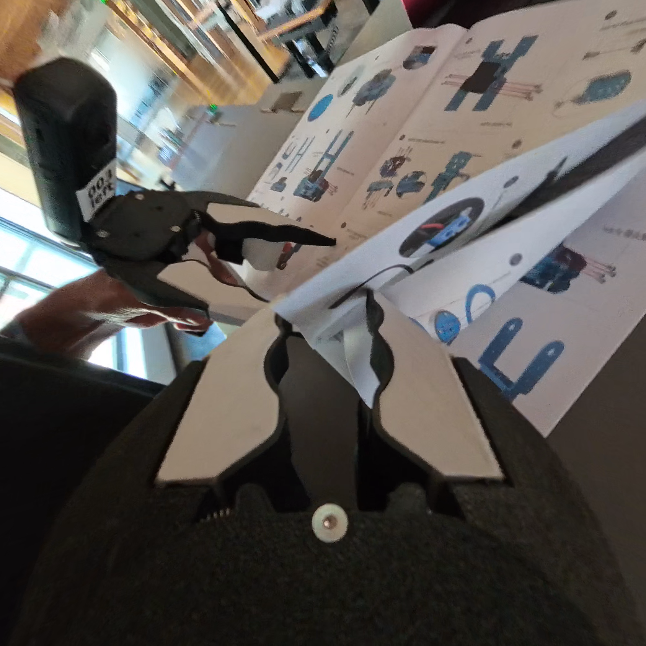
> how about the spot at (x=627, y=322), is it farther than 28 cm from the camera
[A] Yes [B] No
[B] No
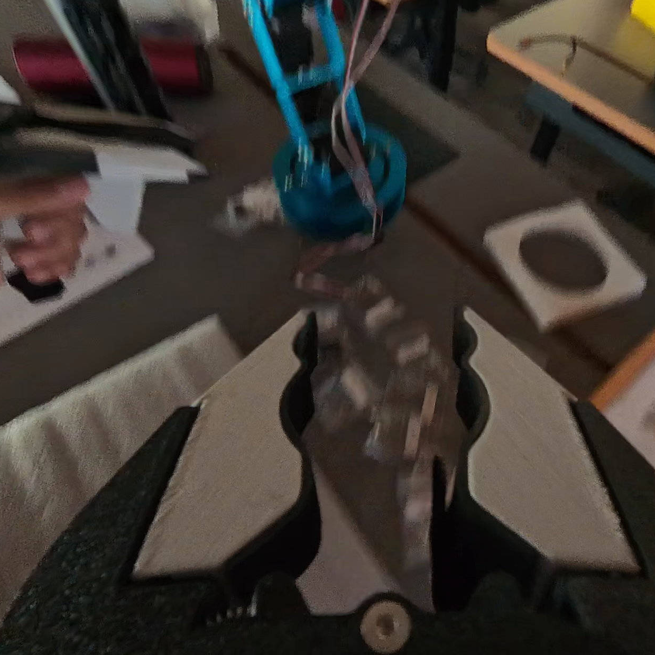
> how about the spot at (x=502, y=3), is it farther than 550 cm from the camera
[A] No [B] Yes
[A] No
